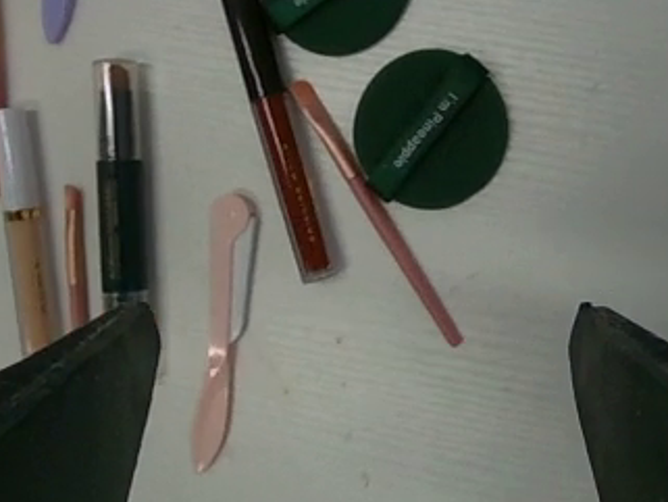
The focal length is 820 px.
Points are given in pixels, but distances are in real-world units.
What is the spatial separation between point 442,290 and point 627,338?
0.16 m

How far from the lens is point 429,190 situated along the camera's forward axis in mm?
272

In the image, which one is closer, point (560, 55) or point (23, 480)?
point (23, 480)

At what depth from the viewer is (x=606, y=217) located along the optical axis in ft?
0.85

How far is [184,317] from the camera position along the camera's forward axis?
0.31 meters

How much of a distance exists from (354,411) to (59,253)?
5.13 inches

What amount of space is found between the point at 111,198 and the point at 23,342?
0.243 ft

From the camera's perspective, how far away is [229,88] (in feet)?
0.96

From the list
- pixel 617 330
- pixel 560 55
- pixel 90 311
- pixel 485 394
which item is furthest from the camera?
pixel 90 311

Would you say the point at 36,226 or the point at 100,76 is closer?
the point at 100,76

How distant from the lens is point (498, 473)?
28.0 centimetres

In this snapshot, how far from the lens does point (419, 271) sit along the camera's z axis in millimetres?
278

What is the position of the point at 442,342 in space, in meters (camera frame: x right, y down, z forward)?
(0.037, 0.031, 0.280)

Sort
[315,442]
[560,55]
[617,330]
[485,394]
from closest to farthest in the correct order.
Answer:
[617,330] < [560,55] < [485,394] < [315,442]

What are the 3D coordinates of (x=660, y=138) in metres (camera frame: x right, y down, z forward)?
(0.102, -0.035, 0.250)

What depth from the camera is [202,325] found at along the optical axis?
0.31m

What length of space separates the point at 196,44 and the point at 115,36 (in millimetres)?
34

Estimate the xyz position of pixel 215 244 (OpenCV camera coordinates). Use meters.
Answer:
(-0.043, -0.002, 0.298)

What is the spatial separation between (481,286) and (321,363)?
0.06 metres

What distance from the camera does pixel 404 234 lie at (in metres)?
0.28

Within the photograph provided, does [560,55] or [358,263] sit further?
[358,263]

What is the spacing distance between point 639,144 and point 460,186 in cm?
5.8

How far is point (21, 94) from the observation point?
0.32 metres
